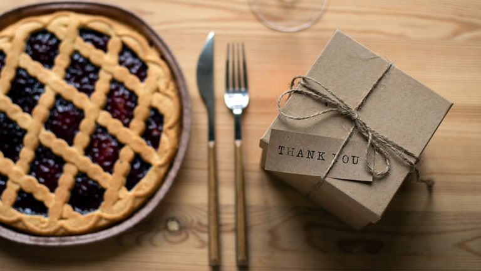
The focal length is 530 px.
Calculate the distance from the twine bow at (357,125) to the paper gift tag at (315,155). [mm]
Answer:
39
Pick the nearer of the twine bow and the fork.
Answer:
twine bow
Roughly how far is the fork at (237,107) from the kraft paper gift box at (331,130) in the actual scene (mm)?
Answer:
136
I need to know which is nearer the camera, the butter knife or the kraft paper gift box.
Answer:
kraft paper gift box
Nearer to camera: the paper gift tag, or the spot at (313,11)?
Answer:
paper gift tag
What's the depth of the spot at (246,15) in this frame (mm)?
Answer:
543
